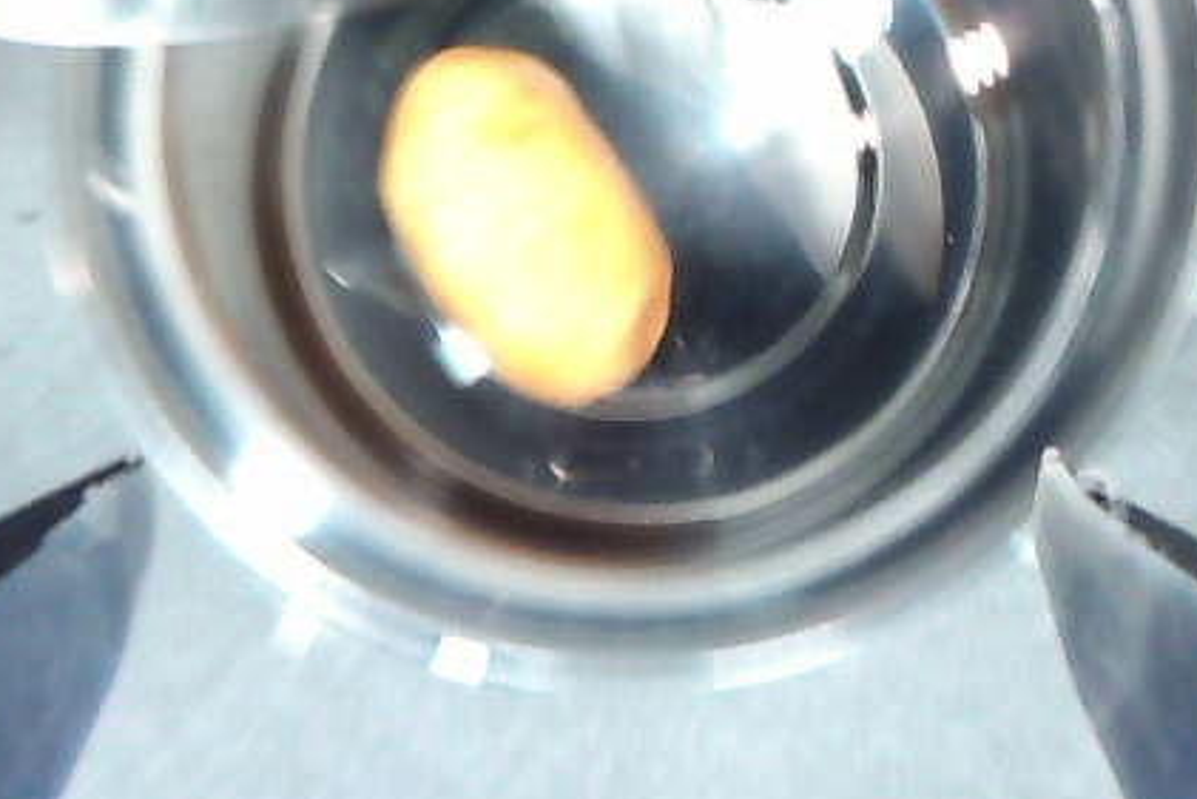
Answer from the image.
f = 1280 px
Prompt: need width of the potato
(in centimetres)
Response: I'd put it at 5.4 centimeters.

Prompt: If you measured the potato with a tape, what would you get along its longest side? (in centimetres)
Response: It comes to about 9.1 centimeters.

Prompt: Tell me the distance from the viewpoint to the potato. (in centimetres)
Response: 28.1 centimeters.

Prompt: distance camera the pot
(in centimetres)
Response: Estimated at 26.6 centimeters.

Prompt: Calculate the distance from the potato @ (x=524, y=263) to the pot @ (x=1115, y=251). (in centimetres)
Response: They're about 12.5 centimeters apart.

